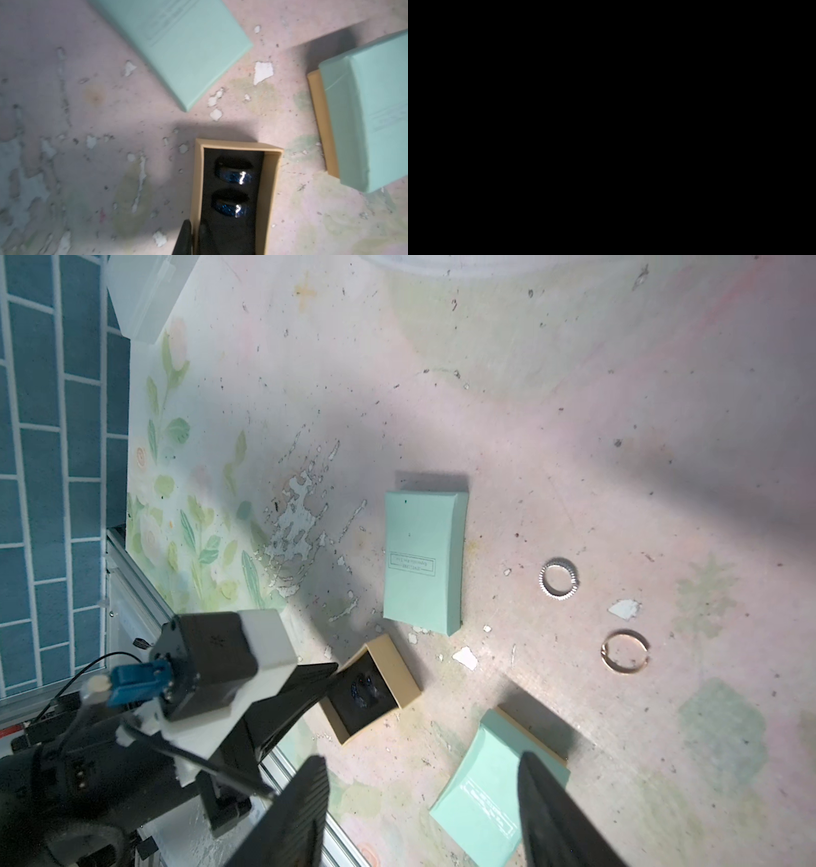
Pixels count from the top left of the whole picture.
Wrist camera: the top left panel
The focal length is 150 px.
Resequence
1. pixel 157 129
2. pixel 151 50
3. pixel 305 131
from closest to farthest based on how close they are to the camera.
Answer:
1. pixel 151 50
2. pixel 157 129
3. pixel 305 131

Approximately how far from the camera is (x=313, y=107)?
118 millimetres

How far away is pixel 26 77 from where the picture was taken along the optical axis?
0.080 metres

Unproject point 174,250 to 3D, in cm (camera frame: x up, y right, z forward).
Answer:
(-5.2, -1.3, 6.7)

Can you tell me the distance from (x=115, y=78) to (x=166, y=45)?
0.122 feet

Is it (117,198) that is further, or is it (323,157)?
(323,157)

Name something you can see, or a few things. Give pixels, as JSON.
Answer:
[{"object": "tan box", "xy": [271, 201]}]

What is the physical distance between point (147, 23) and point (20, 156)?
0.332 feet

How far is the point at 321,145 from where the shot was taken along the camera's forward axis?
12.2cm

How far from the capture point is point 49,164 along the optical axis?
0.086 metres

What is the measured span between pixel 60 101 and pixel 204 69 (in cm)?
8.3

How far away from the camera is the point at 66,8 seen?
8.1 centimetres

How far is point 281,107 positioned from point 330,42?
0.053m

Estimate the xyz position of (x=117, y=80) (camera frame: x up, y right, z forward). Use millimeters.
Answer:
(26, -51, 89)

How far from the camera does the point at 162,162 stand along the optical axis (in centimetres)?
9.9

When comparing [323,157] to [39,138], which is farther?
[323,157]

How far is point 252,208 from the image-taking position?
0.341ft

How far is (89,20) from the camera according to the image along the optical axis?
8.4cm
